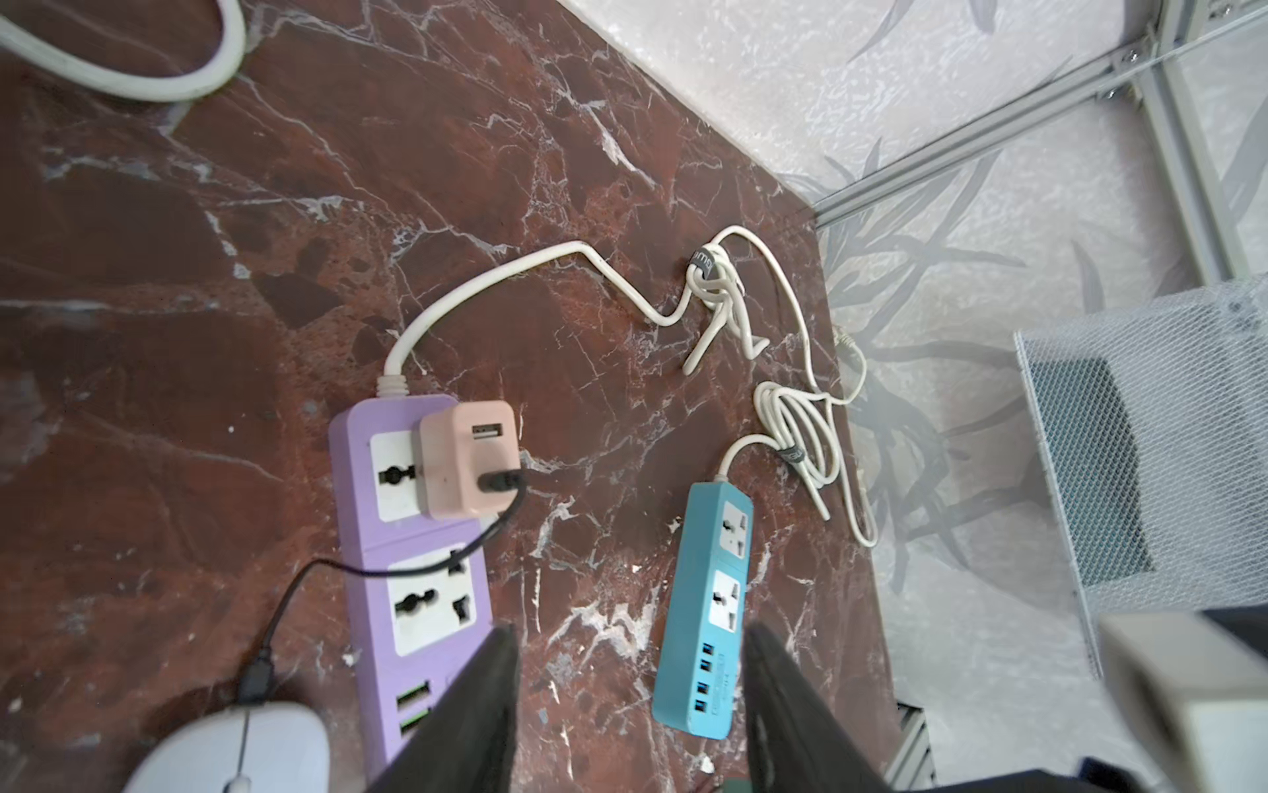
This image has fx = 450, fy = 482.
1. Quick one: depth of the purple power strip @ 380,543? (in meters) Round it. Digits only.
0.18
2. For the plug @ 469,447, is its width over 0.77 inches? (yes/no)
yes
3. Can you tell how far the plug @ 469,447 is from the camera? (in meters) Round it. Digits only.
0.16
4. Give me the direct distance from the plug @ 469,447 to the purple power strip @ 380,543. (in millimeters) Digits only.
57
